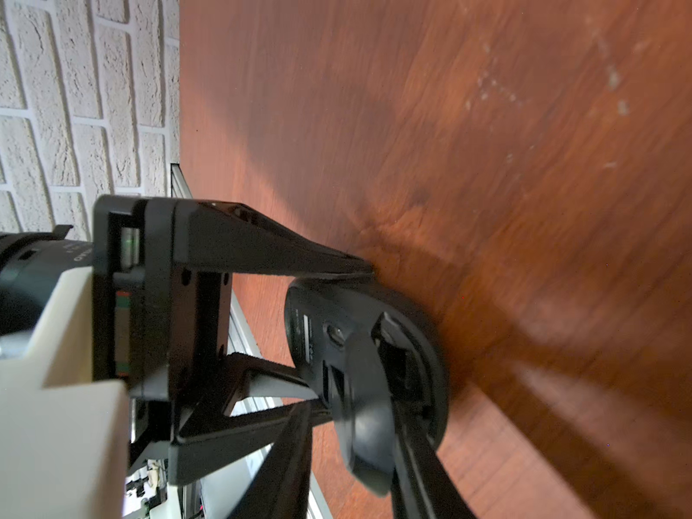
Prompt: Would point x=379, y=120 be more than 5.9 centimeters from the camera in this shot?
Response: yes

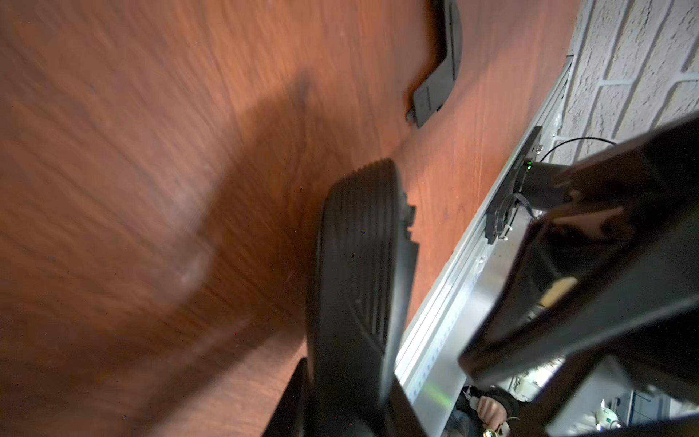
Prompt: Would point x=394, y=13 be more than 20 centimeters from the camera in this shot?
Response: no

